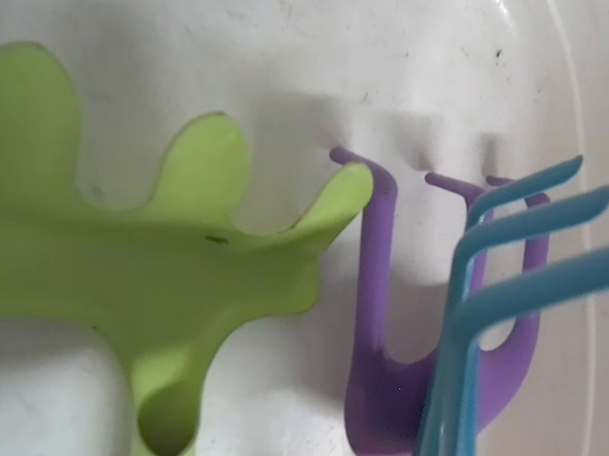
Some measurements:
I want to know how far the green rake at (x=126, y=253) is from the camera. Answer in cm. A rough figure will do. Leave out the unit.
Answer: 11
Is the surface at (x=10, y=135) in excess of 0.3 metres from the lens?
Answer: nope
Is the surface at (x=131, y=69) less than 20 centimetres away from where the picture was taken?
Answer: yep
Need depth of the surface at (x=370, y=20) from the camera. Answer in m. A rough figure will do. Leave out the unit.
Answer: 0.13
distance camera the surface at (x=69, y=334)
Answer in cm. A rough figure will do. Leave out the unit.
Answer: 11
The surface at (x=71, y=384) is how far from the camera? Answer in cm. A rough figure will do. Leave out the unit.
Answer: 11
